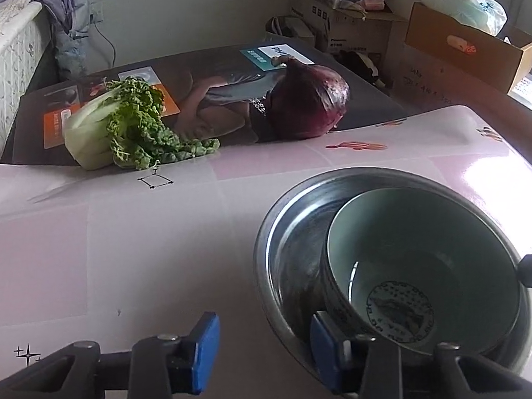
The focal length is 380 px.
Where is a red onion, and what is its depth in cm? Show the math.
Position in the image: (307, 103)
Edge pixels: (269, 93), (344, 114)
Apparent size = √((344 − 269)² + (114 − 93)²) = 78 px
Real size ≈ 8.6 cm
Depth = focal length × real size ÷ apparent size = 380 × 8.6 ÷ 78 = 41.9 cm
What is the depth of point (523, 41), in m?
0.782
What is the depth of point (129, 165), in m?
0.345
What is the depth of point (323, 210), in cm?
22.8
